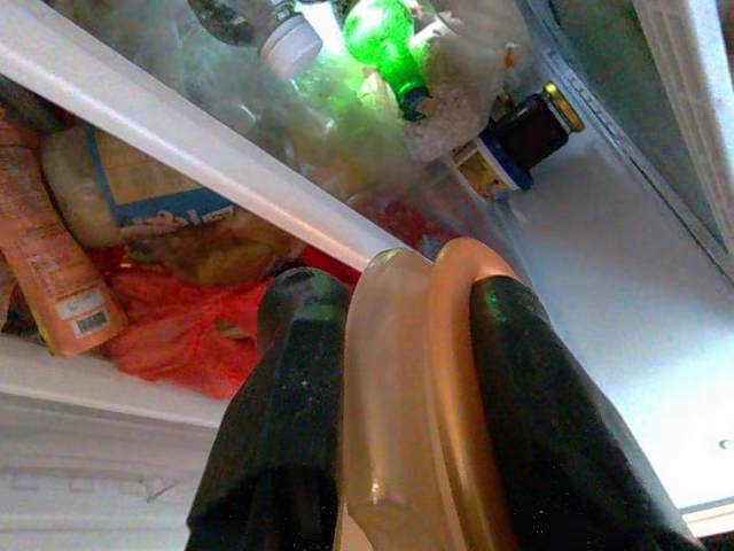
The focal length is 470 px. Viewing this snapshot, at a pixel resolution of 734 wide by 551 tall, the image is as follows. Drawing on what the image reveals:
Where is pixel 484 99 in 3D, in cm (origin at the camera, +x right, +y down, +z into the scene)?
(10.6, -16.4, 43.8)

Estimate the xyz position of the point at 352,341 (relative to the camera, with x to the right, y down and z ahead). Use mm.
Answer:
(-3, 11, 77)

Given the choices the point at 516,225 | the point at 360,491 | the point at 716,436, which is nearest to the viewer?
the point at 360,491

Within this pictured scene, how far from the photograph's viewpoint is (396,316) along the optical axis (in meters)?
0.080

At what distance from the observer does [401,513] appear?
6.0 cm

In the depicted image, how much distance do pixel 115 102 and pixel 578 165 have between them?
0.468 metres

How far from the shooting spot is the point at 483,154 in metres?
0.485

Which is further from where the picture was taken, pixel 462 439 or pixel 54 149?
pixel 54 149

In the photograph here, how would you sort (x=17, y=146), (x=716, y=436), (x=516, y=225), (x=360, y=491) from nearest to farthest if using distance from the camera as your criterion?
(x=360, y=491)
(x=17, y=146)
(x=716, y=436)
(x=516, y=225)

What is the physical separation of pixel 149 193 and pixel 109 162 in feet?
0.102

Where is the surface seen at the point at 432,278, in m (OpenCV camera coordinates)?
(0.011, 0.001, 0.085)

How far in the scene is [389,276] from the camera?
92 millimetres

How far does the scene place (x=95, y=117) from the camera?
0.152 metres

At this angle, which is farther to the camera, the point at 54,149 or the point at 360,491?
the point at 54,149

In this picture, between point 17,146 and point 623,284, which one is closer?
point 17,146

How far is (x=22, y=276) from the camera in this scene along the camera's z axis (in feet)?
0.965

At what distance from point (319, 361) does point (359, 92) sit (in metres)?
0.399

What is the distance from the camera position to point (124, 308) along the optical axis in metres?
0.349

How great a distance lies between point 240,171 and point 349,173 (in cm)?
20.1

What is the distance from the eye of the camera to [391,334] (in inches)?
3.00

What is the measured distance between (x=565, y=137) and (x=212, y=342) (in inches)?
15.82

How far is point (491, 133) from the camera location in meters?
0.492

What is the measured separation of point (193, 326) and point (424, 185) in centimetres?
24.8
